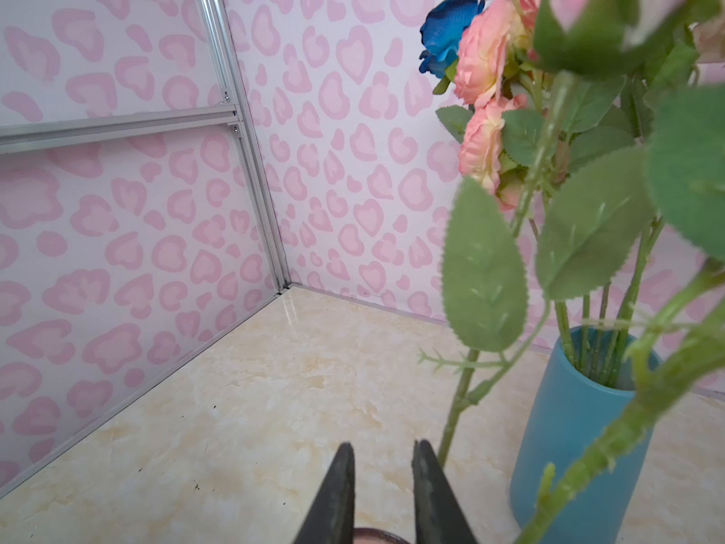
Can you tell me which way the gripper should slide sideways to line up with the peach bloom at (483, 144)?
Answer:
right
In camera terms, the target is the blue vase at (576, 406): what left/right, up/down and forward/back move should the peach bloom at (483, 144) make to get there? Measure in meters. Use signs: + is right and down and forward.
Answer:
0.075, 0.173, 0.018
